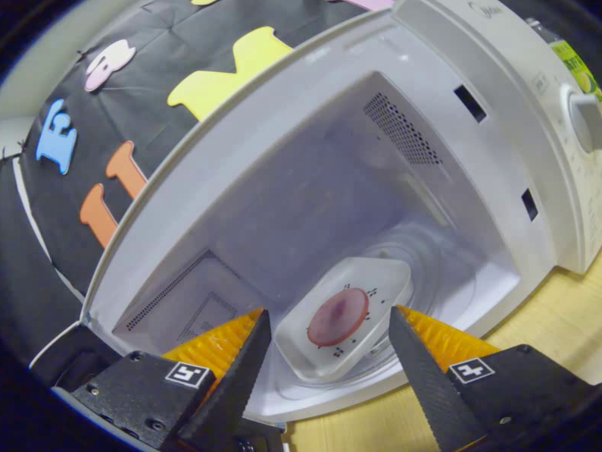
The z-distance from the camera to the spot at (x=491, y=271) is 142mm.
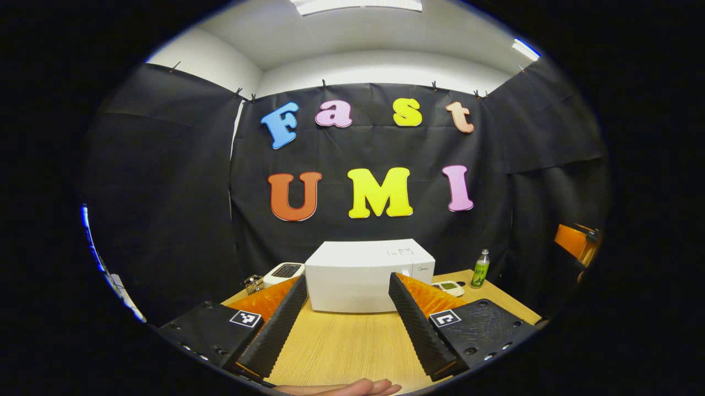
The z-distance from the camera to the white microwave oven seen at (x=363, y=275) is 467mm.
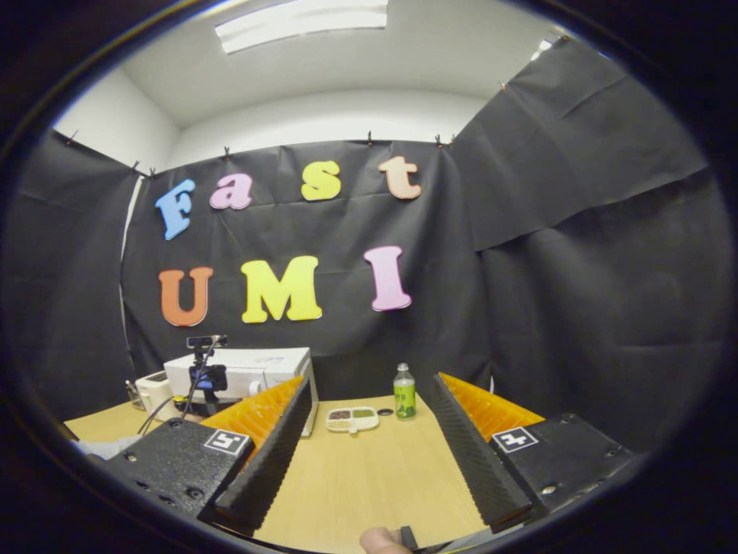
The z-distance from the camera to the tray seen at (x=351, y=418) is 661mm.
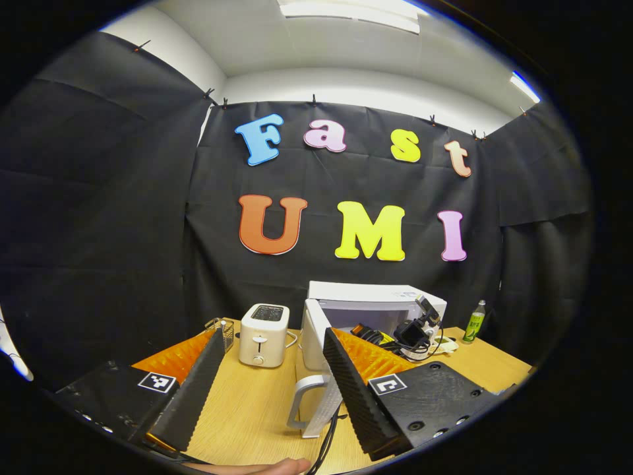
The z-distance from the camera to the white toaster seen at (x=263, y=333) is 438mm.
